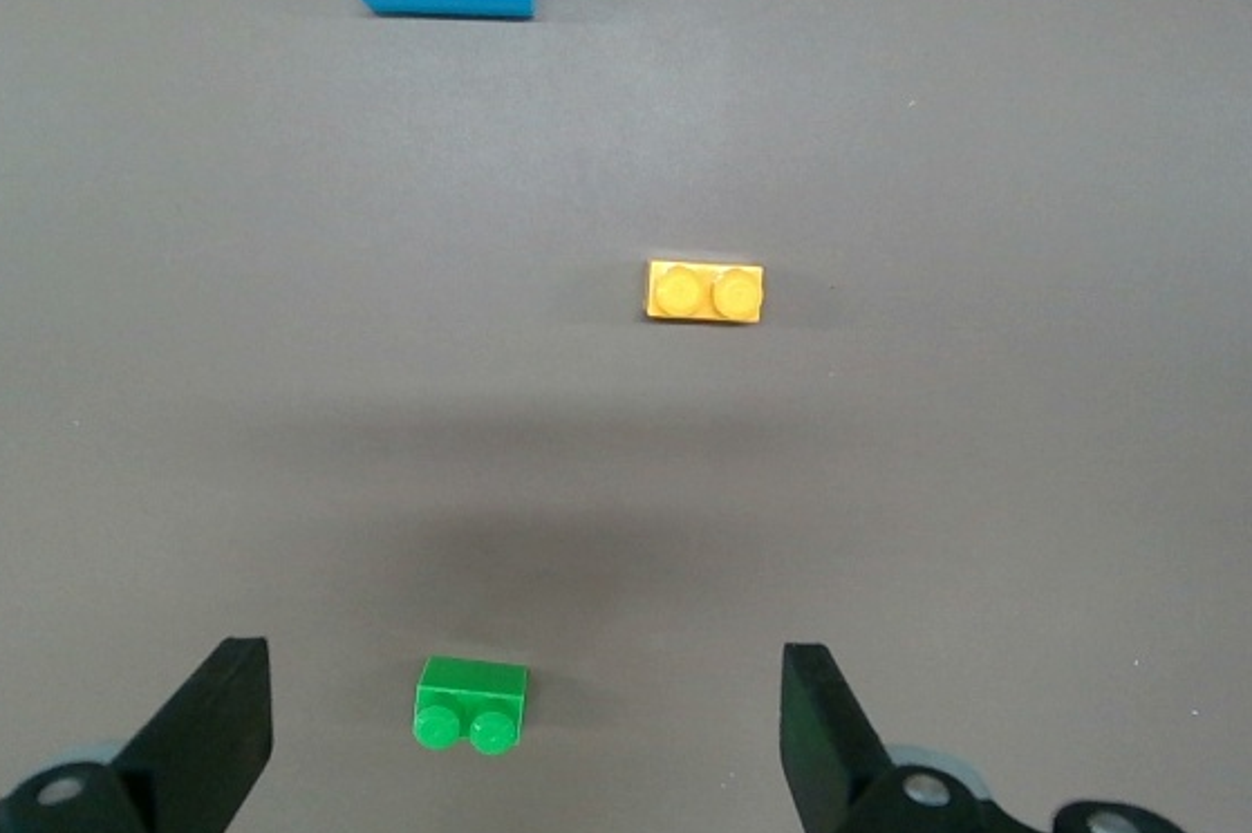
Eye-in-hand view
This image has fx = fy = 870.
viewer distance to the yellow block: 19 in
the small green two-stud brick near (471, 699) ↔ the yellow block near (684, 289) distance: 10 in
